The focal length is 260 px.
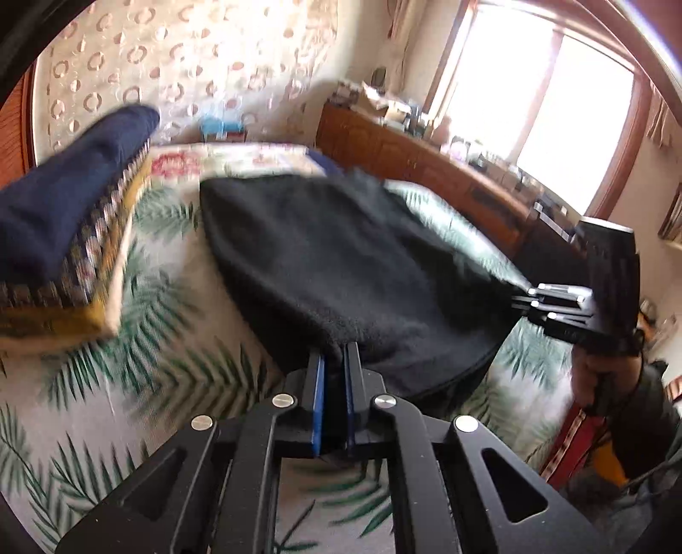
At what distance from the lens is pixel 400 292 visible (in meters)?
0.227

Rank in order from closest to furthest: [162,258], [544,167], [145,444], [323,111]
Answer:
[145,444] → [162,258] → [544,167] → [323,111]

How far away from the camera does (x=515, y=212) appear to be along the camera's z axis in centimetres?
98.1

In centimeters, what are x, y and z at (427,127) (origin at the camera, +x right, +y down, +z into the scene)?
(63.1, -108.1, 147.8)

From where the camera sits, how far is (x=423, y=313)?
218 mm

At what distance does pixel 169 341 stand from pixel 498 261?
44.9 cm

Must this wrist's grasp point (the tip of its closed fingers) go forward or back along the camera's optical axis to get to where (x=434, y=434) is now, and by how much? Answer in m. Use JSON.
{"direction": "back", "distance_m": 0.062}

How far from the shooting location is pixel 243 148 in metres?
1.141

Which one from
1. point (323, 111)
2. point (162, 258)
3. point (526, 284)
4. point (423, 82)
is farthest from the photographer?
point (323, 111)

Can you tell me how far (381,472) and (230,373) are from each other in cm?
10.9

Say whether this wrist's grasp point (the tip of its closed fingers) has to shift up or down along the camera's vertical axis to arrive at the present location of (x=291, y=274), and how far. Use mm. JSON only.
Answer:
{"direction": "up", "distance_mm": 44}

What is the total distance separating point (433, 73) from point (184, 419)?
2214 mm

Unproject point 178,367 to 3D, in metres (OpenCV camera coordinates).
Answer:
(-0.096, 0.050, 0.137)

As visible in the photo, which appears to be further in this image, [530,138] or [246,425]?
[530,138]

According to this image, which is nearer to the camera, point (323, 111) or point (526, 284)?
point (526, 284)

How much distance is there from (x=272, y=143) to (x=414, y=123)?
1.096 metres

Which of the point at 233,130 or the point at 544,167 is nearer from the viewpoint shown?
the point at 544,167

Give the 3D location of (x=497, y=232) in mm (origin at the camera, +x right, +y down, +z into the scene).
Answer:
(785, -259, 1081)

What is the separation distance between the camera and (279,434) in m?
0.068

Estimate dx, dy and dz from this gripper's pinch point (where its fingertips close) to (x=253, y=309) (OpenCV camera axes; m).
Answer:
(-0.056, -0.019, 0.046)

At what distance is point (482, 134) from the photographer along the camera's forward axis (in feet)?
4.397

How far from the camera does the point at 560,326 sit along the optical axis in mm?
171

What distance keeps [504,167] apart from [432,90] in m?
0.813

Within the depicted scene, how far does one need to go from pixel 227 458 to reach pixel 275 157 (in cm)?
130.2

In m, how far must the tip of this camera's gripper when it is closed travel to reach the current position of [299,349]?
0.032

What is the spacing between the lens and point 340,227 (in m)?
0.273

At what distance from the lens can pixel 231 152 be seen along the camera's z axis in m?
1.068
